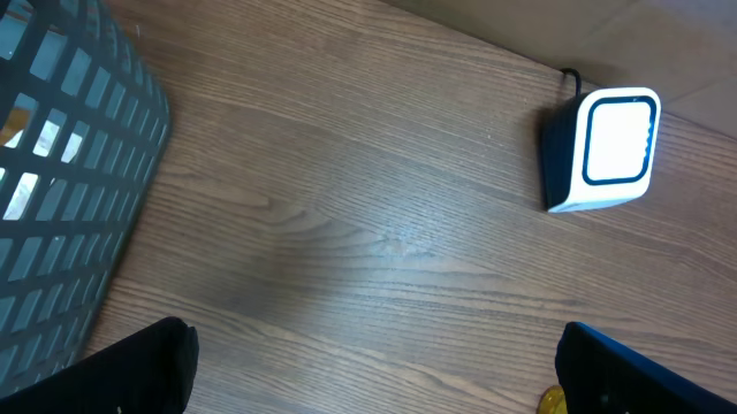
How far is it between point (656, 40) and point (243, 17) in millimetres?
426

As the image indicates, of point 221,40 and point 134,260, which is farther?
point 221,40

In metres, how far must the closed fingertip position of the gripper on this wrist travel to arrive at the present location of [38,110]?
0.206

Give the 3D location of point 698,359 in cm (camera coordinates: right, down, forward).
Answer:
(39.1, 18.0, 44.0)

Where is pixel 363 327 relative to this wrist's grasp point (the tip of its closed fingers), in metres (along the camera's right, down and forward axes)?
(-0.006, 0.093, 0.302)

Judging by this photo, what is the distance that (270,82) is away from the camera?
40.5cm

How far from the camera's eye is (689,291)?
44.6 cm

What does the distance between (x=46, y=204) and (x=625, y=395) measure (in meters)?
0.279

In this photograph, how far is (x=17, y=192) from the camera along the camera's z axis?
19.0 cm

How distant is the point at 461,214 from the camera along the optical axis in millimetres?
419

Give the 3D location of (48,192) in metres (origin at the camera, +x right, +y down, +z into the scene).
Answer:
(-0.185, -0.009, 0.213)

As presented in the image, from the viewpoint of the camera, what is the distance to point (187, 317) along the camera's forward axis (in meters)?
0.377

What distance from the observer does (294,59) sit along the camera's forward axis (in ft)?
1.345

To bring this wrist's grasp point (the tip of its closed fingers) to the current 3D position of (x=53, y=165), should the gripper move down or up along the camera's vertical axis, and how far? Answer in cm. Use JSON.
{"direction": "up", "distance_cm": 5.8}

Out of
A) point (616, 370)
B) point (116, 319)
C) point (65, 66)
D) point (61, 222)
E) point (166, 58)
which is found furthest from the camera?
point (166, 58)

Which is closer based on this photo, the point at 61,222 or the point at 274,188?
the point at 61,222

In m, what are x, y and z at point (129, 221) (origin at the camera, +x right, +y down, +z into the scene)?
(-0.220, 0.012, 0.340)

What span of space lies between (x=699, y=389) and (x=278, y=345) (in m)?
0.373

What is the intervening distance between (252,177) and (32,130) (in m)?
0.214

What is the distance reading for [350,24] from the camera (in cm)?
42.1

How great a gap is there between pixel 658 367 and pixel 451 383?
14.64 inches

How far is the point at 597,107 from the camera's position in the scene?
351 mm

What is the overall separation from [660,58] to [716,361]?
14.27 inches

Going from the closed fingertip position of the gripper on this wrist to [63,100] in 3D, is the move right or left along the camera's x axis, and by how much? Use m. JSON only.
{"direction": "left", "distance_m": 0.165}

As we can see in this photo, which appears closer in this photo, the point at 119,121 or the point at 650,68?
the point at 119,121

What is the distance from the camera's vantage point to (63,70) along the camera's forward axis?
194 millimetres

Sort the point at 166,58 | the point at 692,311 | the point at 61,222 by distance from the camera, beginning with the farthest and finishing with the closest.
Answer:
1. the point at 692,311
2. the point at 166,58
3. the point at 61,222
